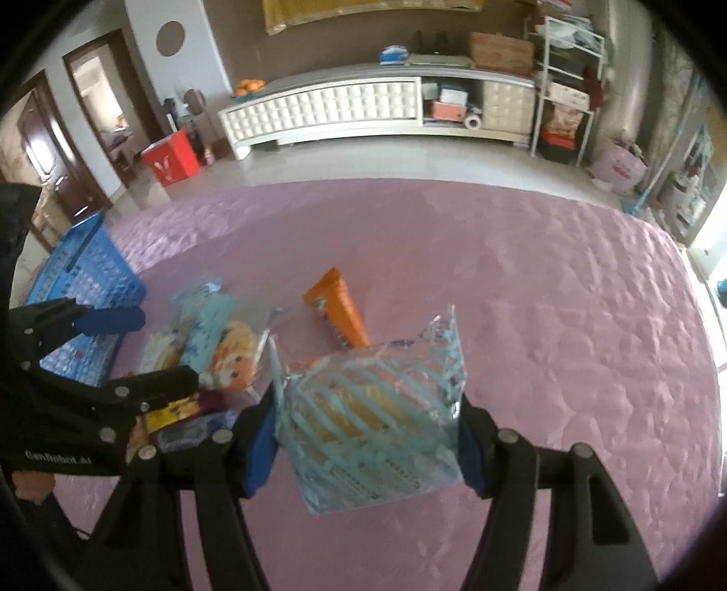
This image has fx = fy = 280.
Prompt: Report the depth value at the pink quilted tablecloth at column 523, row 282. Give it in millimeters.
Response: about 220 mm

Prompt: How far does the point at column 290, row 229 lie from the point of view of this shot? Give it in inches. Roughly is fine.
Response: about 12 in

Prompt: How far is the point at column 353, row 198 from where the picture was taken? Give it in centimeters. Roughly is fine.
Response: about 31 cm

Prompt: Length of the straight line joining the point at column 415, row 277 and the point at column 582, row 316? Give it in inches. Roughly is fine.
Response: about 6 in

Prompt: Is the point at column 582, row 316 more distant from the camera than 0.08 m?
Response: yes

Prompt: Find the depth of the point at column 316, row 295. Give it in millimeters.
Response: about 215 mm

